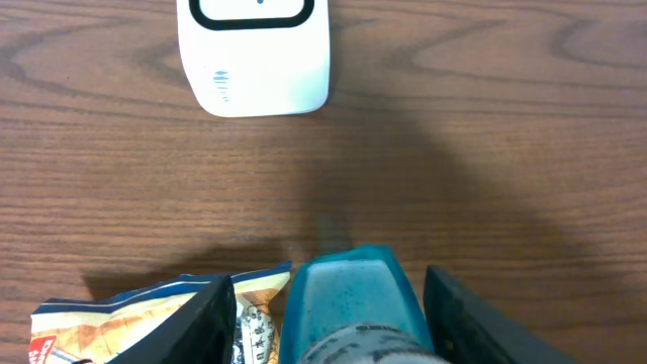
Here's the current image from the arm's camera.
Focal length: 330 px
Suppose the picture is reflected across a vertical line. Would the white scanner then sit to the left or right of the packet at (84, 330)?
left
If the camera image were accidentally flipped horizontally twice, which side of the gripper would the packet at (84, 330) be on, right or left?
left
A graduated filter darkens the photo progressively toward its bottom edge. Which of the white scanner or the packet at (84, 330) gets darkened more?
the packet
